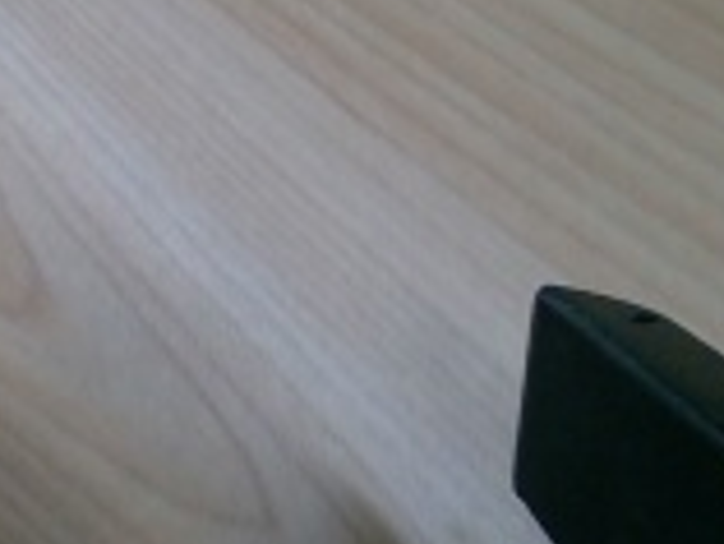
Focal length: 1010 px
The distance from the camera to pixel <601, 6> exceeds that to pixel <182, 509> by 58mm.
The camera is separated from pixel <228, 421> by 126mm.
Measured from the camera, pixel <117, 463> is 119mm away.
The camera depth at pixel <136, 191> is 137mm.
